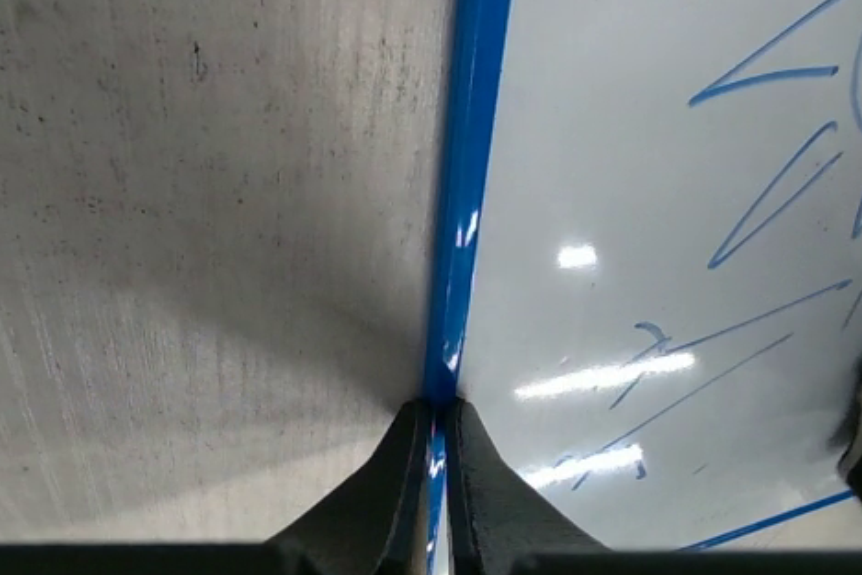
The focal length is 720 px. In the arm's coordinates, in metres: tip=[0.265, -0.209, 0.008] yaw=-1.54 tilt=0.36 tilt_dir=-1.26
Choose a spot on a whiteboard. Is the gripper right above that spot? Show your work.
Whiteboard: at (758, 171)
Where the gripper would land: (436, 409)
Gap right in the picture ≈ 0.063 m
Gap up in the picture ≈ 0.044 m
Picture right, in the arm's axes = (cos(yaw), sin(yaw)) = (cos(-1.54), sin(-1.54)) = (0.031, -1.000)
Picture up, in the arm's axes = (-sin(yaw), cos(yaw)) = (1.000, 0.031)
Move = gap right × picture right + gap up × picture up = 0.063 × (0.031, -1.000) + 0.044 × (1.000, 0.031) = (0.046, -0.062) m
Target = tip + move = (0.265, -0.209) + (0.046, -0.062) = (0.311, -0.271) m
Distance to move = √(0.046² + (-0.062)²) = 0.077 m
Lined up (within 0.02 m)? 0.077 ≥ 0.02, so no
